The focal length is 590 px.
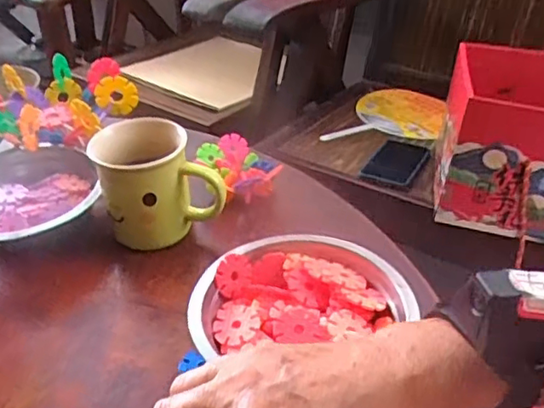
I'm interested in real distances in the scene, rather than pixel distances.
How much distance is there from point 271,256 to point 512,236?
0.472 metres

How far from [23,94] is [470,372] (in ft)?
1.718

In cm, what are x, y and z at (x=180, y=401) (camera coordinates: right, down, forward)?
(-4.4, 9.4, 27.8)

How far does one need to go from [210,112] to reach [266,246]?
2.384ft

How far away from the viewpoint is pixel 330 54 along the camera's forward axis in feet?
3.751

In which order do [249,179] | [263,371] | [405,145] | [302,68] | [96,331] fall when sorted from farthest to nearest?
[302,68], [405,145], [249,179], [96,331], [263,371]

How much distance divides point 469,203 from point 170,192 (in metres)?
0.455

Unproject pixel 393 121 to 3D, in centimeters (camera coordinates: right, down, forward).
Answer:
(22.2, -15.1, 109.1)

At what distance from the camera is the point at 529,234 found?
2.560 ft

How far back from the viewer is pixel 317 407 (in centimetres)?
25.9

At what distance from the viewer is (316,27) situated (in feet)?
3.362

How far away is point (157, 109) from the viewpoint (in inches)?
43.90

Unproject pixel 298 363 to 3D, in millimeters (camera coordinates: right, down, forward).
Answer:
(12, 75, 279)

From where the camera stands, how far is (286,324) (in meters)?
0.390

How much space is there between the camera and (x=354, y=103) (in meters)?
1.170

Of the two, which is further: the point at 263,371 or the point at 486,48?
the point at 486,48

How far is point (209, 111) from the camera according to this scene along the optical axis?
112.4 cm

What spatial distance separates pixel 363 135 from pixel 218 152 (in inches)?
21.47

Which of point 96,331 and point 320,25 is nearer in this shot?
point 96,331

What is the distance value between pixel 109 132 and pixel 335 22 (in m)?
0.684

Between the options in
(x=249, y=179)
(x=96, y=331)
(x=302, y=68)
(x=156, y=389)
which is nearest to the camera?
(x=156, y=389)

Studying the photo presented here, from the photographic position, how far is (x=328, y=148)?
101.1 cm

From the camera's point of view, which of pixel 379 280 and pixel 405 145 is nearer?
pixel 379 280
